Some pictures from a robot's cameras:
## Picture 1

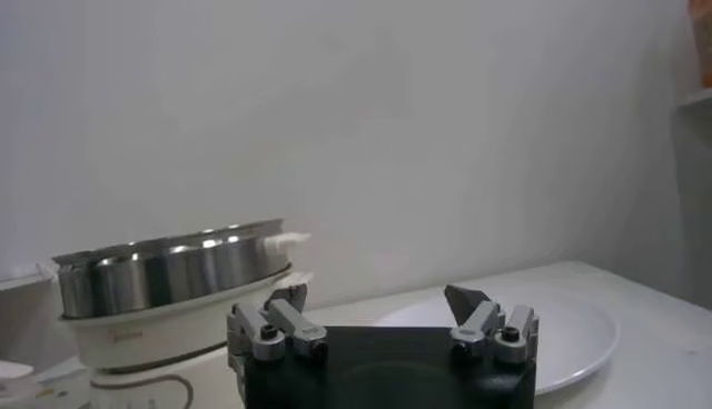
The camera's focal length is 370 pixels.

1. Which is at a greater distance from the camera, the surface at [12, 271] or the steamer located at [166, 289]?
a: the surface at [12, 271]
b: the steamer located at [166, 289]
a
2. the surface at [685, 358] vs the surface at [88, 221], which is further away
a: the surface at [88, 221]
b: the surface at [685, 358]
a
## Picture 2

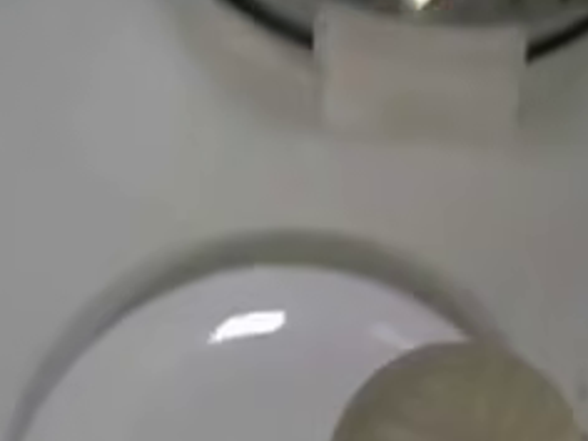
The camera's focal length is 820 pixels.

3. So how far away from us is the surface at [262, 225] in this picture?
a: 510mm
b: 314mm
a
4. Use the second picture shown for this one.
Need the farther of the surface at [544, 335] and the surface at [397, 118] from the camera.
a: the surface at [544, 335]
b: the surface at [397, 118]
a
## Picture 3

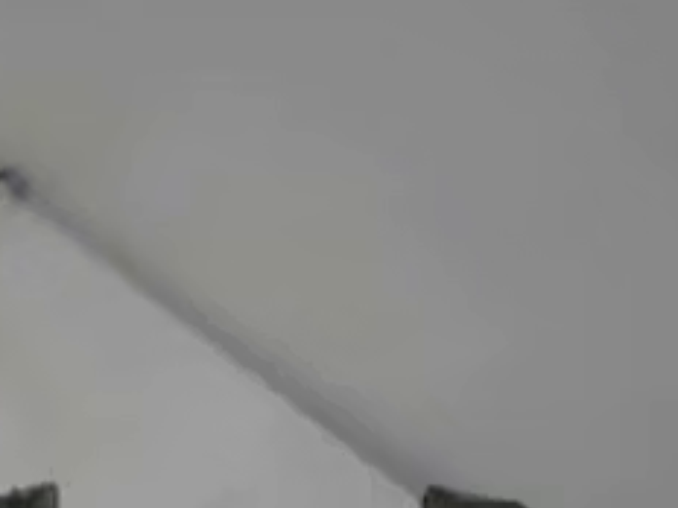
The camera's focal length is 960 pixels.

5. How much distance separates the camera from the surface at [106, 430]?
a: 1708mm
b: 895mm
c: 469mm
c
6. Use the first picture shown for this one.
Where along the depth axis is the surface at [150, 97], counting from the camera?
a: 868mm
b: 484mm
a
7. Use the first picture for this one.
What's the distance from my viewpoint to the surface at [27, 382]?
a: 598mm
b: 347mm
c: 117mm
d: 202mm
a
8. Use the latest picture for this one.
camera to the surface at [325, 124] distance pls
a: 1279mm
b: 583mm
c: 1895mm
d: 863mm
b
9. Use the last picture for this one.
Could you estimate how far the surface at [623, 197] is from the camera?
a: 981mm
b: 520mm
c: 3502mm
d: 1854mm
b
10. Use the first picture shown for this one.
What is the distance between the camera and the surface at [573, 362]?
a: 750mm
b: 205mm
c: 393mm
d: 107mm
c
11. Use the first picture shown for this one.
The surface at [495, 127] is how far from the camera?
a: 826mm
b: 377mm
a
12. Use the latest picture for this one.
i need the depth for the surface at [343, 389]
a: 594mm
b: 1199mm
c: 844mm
a
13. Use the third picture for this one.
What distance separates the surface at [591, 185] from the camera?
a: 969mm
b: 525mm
b
